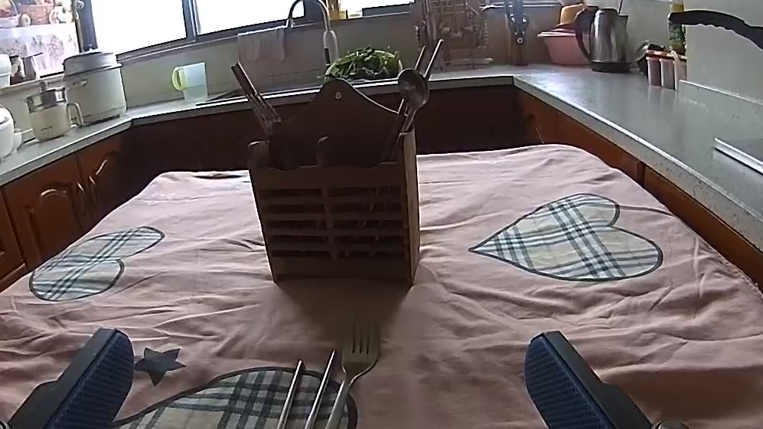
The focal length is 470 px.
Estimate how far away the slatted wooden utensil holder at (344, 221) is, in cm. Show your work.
Actual span ≈ 14.9 cm
Opposite edges: (262, 225), (417, 207)
Span in pixels = √((417 - 262)² + (225 - 207)²) = 156 px
Depth = focal length · actual span / span in pixels = 470 · 14.9 / 156 = 44.9 cm
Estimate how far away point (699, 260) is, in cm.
34.1
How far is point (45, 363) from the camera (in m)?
0.352
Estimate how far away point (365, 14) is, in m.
2.076
